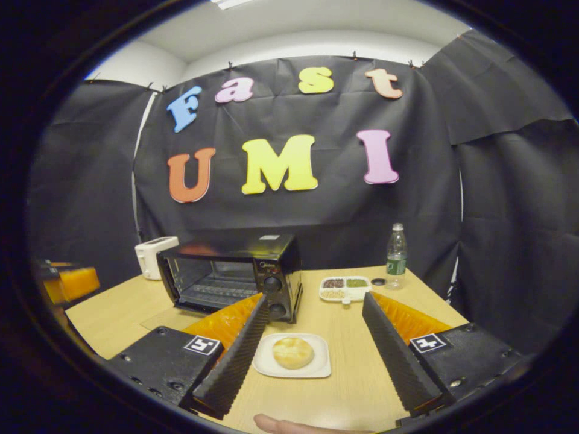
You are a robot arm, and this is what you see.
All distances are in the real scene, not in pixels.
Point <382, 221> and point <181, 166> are 1.077 m apart.
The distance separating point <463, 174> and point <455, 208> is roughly 0.199 m.
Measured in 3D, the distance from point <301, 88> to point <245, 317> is 1.143 m.
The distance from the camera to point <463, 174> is 0.615 m.
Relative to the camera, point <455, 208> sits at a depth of 0.672 m.
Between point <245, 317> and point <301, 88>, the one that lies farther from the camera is point <301, 88>.
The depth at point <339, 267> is 0.816 m.
